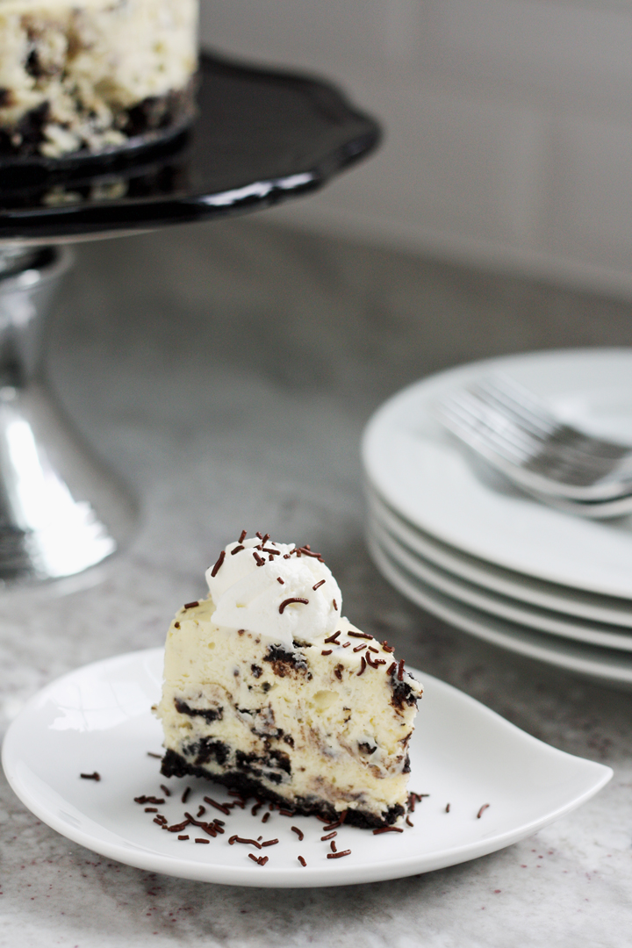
Any idea how wide the slice of cheesecake is in cm?
Answer: 7.1
At what distance from the camera does the whipped cream dollop appear in cm?
Answer: 50.2
What's the real length of the whipped cream dollop, longest dimension in cm?
Answer: 4.1
